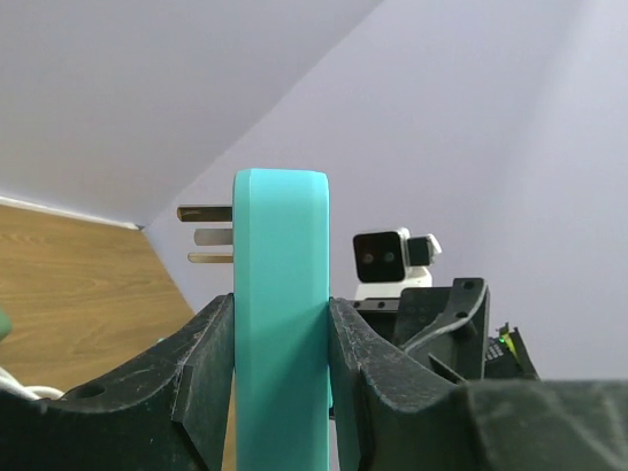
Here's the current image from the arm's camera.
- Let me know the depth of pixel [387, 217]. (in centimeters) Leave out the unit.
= 78.9
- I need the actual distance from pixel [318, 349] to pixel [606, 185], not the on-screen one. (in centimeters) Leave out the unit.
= 72.0
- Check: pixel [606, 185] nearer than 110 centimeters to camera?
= yep
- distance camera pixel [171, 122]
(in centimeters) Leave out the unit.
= 72.8
